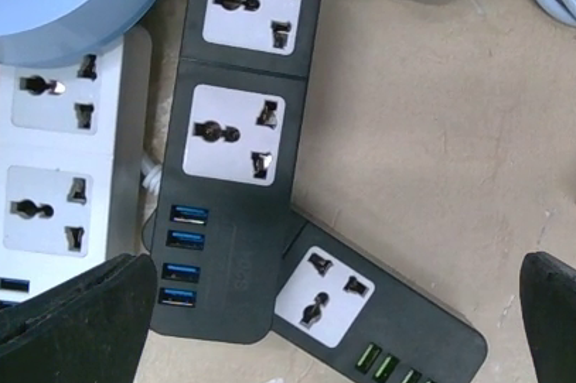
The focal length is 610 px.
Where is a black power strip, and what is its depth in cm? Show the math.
Position in the image: (355, 317)
Endpoints: (337, 371), (398, 276)
Apparent size = sqrt((398 - 337)^2 + (371 - 276)^2) = 113 px
True size ≈ 4.9 cm
Depth = focal length * true size / apparent size = 610 * 4.9 / 113 = 26.5 cm
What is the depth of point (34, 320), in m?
0.098
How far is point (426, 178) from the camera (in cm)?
29.9
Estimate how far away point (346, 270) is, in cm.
26.5
